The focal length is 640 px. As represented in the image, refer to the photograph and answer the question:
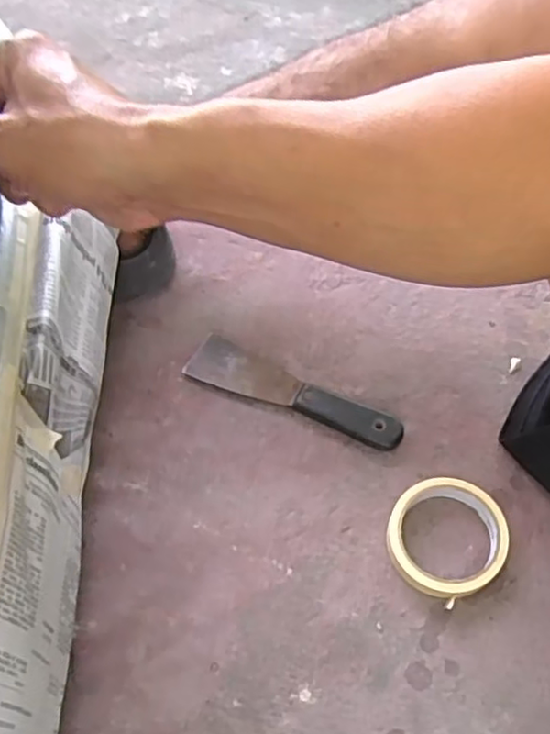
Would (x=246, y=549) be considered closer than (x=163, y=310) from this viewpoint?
Yes

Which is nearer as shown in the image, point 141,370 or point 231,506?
point 231,506

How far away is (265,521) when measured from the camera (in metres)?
0.505

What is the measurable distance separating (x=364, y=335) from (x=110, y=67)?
460mm

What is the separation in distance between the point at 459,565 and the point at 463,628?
0.161ft

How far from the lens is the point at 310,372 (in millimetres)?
582

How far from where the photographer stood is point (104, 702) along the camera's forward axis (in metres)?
0.432

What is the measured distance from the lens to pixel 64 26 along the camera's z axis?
2.828 ft

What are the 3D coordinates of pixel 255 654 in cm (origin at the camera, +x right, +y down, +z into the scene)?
(-1.4, 21.2, 44.7)

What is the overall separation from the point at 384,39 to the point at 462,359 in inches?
10.43

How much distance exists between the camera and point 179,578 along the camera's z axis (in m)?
0.484

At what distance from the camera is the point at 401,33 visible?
1.551 feet

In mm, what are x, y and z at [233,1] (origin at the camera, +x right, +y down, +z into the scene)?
(-47, -453, 899)

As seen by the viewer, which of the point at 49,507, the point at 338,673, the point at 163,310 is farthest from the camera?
the point at 163,310

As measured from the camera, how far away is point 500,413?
55.6 cm

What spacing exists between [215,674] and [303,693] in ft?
0.212

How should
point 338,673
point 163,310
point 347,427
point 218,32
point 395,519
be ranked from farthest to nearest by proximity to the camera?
point 218,32
point 163,310
point 347,427
point 395,519
point 338,673

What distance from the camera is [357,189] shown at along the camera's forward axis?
0.306 m

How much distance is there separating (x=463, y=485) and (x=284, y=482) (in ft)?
0.479

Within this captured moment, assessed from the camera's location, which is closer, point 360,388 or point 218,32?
point 360,388

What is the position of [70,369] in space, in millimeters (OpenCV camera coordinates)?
(-139, 7, 462)

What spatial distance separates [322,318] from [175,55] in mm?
419

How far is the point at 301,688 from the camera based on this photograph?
43.3 centimetres
